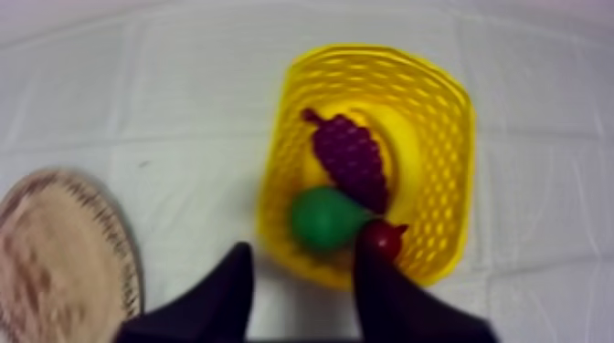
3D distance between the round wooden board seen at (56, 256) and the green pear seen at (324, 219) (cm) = 36
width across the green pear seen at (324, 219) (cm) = 6
